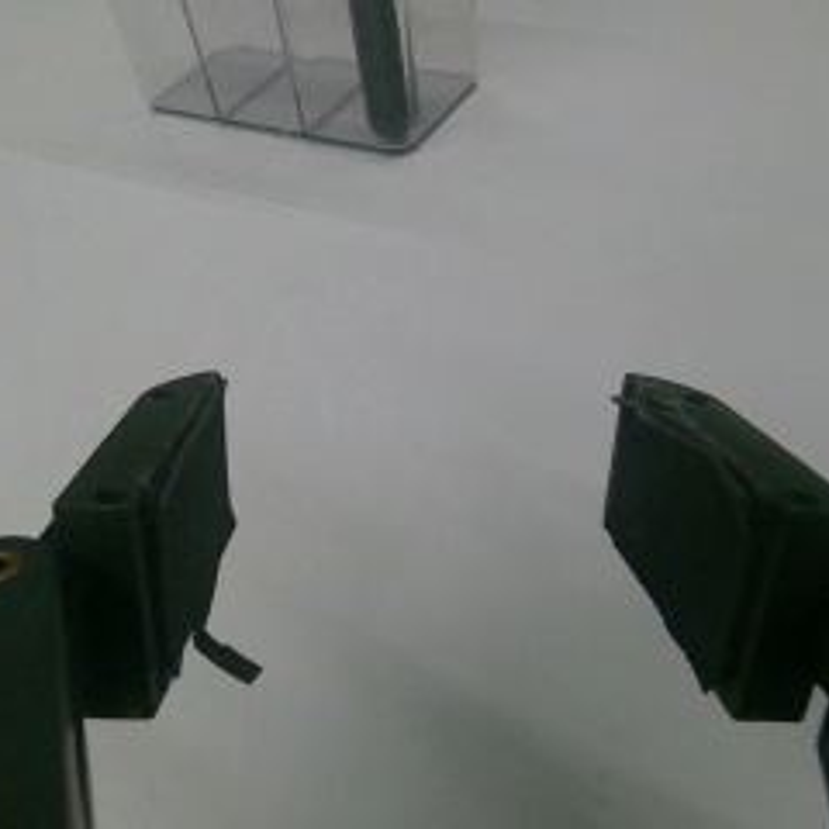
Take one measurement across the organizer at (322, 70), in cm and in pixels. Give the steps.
Actual size ≈ 13.1 cm
Edges: (139, 75), (474, 75)
Size in the image = 474 - 139 = 335 px
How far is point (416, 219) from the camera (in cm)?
23.5
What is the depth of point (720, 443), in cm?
8.1
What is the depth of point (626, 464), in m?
0.10
